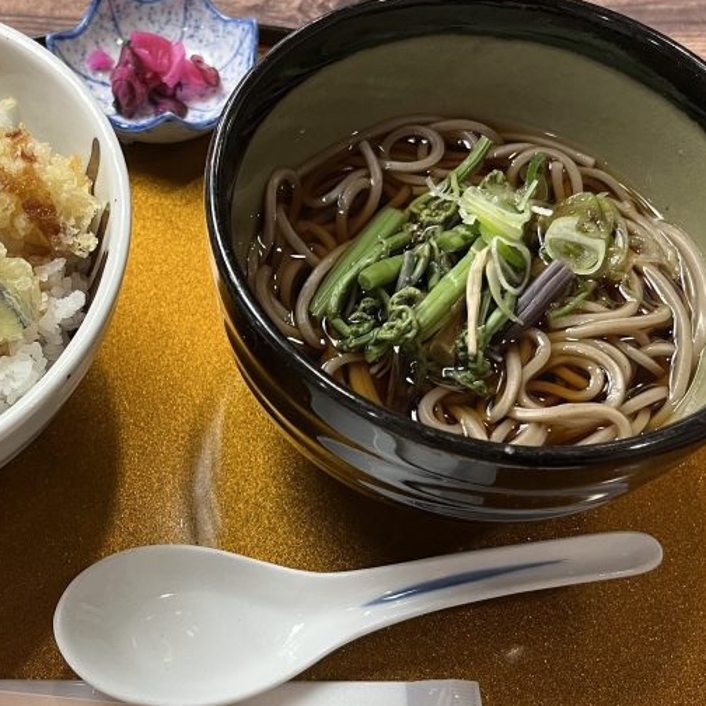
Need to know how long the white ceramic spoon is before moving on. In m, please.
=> Around 0.149 m.
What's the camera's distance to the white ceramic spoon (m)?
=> Around 0.325 m.
